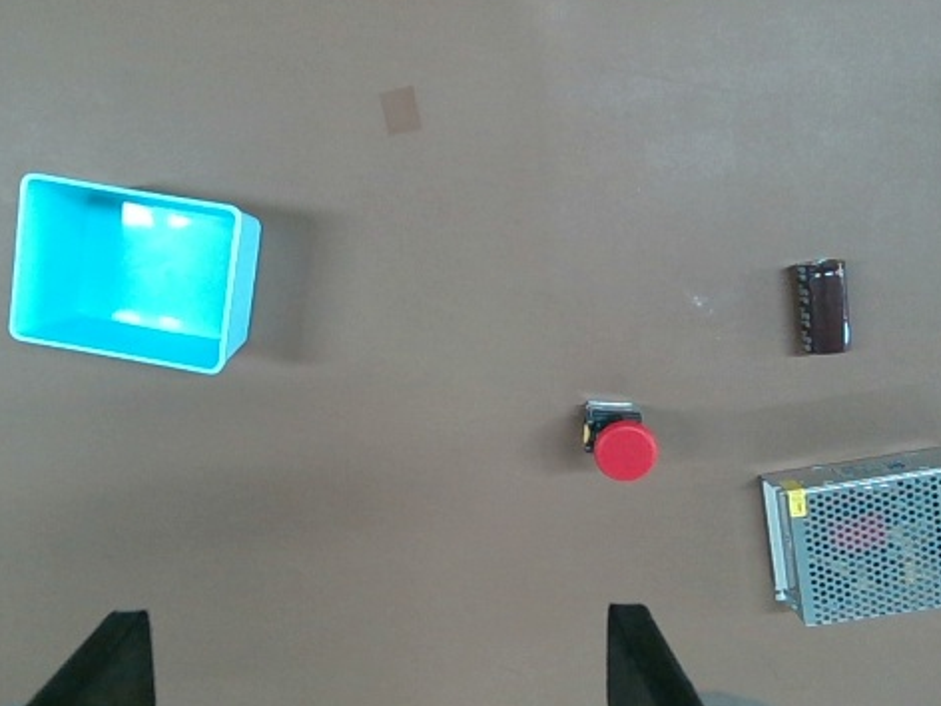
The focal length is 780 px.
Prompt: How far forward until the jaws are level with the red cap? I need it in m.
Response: approximately 0.312 m

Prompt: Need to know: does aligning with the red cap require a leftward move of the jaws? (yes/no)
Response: no

